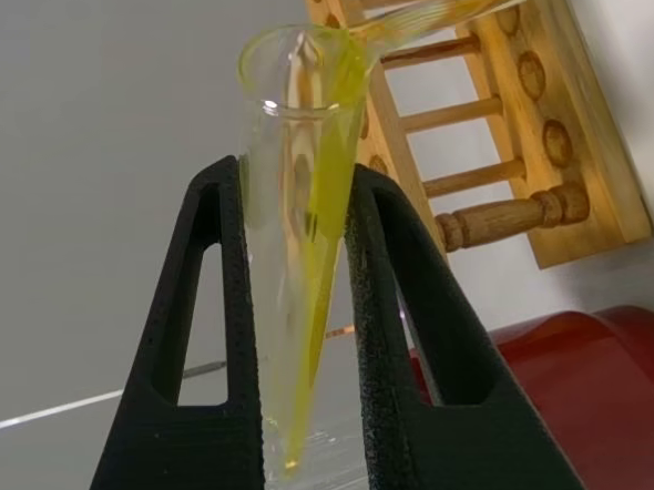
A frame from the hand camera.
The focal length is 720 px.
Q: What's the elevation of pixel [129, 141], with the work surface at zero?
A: 17.2 cm
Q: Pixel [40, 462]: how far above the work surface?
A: 27.2 cm
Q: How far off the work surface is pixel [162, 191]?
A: 15.9 cm
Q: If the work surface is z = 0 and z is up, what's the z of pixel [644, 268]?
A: 0.0 cm
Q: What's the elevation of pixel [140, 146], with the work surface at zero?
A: 16.6 cm
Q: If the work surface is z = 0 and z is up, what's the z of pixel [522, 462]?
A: 14.4 cm
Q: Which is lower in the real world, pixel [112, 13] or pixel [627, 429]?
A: Pixel [627, 429]
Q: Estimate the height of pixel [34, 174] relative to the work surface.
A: 23.7 cm
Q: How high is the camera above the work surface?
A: 17.5 cm
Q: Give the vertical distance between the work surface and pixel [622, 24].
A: 0.0 cm
